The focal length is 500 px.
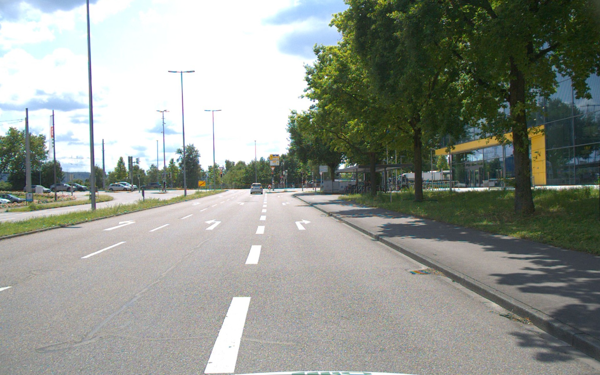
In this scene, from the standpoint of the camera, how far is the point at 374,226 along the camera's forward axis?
17148 millimetres

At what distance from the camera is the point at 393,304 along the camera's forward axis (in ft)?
21.6

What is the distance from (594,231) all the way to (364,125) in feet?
60.5

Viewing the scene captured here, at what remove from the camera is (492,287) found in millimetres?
7162

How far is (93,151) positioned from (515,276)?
21.3 m

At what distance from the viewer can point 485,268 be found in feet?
27.9

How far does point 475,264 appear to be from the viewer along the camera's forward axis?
8.93 meters

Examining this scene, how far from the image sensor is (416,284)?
7935mm

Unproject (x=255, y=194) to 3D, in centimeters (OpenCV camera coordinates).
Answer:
(-701, 132, 7194)

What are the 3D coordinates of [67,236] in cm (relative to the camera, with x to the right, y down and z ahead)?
(-720, 151, 1533)

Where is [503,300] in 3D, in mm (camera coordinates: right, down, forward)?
(2600, 1443, 6601)

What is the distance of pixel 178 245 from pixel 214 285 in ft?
17.9

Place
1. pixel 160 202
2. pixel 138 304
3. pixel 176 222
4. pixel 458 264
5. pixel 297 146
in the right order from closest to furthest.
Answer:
pixel 138 304, pixel 458 264, pixel 176 222, pixel 160 202, pixel 297 146

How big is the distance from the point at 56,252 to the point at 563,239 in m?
11.6

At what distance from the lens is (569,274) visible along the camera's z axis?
772 centimetres

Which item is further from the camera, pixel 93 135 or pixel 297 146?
pixel 297 146

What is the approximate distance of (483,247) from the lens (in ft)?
35.9

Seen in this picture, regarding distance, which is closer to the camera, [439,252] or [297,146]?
[439,252]

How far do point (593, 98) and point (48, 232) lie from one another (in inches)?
780

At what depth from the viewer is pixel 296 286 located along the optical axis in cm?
784

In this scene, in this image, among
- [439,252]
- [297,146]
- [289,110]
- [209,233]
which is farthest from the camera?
[297,146]

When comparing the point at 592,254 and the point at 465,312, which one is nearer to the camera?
the point at 465,312

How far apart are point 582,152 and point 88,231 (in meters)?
63.1
